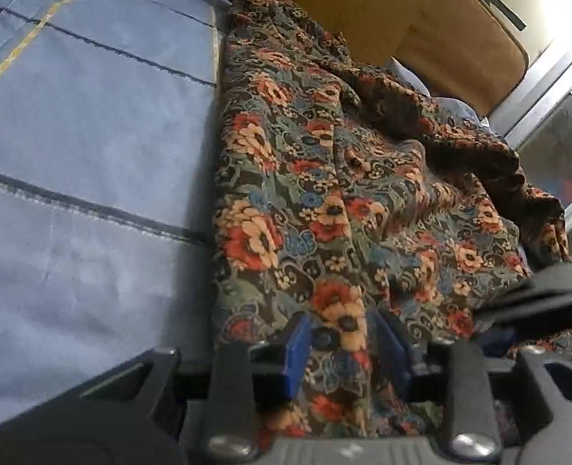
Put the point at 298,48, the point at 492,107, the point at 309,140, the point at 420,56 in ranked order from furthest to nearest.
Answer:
the point at 492,107
the point at 420,56
the point at 298,48
the point at 309,140

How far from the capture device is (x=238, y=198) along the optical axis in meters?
0.191

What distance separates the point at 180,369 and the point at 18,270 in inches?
3.46

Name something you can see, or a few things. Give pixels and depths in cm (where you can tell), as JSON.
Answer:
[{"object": "dark floral garment", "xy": [340, 189]}, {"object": "tan pillow", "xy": [468, 55], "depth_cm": 66.1}, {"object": "blue bedsheet", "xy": [52, 154], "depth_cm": 17.3}]

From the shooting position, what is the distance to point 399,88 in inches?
16.40

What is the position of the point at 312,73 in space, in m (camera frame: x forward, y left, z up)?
(0.370, -0.022, 0.149)

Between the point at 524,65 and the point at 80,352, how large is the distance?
2.954ft

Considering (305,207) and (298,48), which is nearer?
(305,207)

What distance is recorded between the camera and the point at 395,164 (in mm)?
330

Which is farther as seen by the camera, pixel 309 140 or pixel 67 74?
pixel 309 140

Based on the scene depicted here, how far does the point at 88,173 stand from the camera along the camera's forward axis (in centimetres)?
18.0

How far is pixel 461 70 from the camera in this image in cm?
68.4

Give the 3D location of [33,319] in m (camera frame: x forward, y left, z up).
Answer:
(0.122, 0.089, -0.030)

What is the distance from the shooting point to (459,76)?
0.694m

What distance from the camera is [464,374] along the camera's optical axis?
0.253 ft

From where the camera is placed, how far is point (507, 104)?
0.783 metres

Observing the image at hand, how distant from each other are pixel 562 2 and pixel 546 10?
0.048 metres

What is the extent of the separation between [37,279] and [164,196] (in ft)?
0.272
